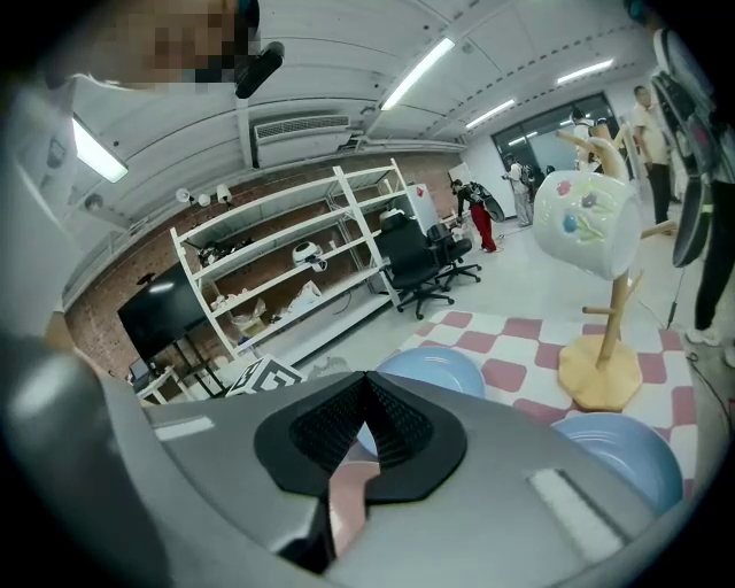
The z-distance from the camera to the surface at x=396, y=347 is 151 cm.
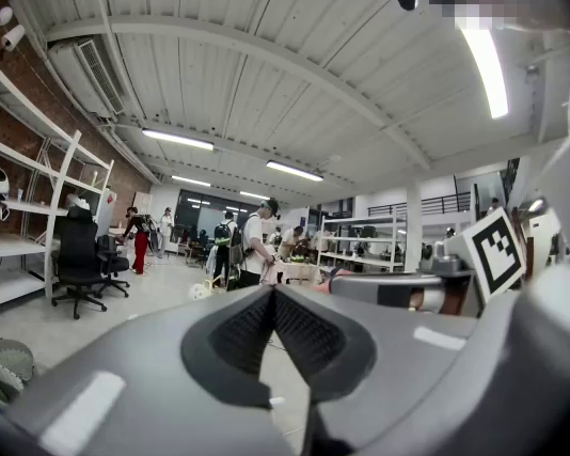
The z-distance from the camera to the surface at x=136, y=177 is 344 cm.
